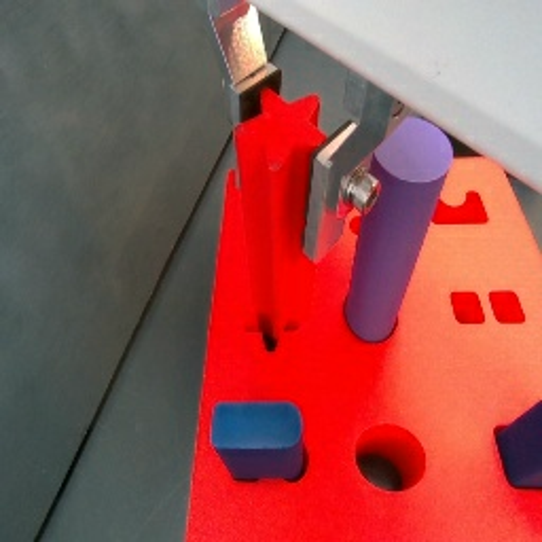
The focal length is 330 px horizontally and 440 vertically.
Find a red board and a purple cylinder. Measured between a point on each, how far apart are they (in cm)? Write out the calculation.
Red board: pixel (432, 399), depth ≈ 19.1 cm
Purple cylinder: pixel (411, 166), depth ≈ 13.5 cm
Difference across the image ≈ 9.5 cm
Depth difference = 19.1 - 13.5 = 5.6 cm
Total distance = √(difference across the image² + depth difference²) = √(9.5² + 5.6²) = 11.0 cm
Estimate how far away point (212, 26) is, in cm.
12.2
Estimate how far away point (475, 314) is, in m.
0.220
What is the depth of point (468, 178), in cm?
26.6
